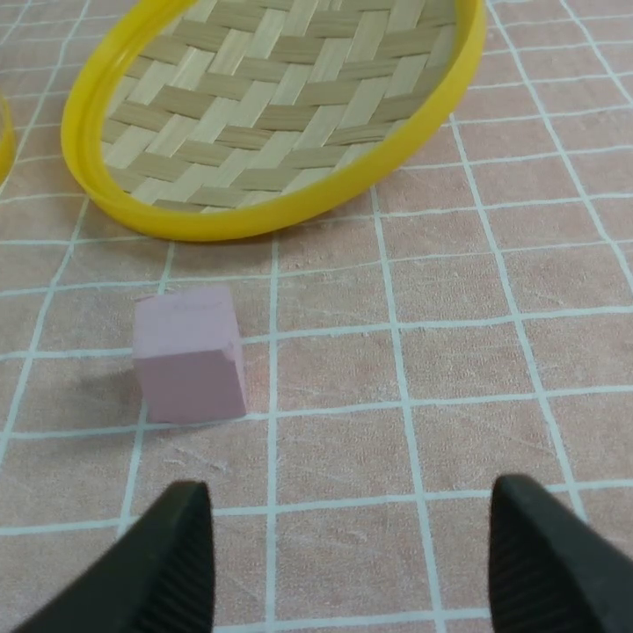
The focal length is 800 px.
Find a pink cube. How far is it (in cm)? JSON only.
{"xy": [187, 354], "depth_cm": 26.9}
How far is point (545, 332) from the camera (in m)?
0.310
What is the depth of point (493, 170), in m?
0.399
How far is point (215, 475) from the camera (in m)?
0.272
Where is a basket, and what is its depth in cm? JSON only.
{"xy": [253, 104], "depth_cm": 42.8}
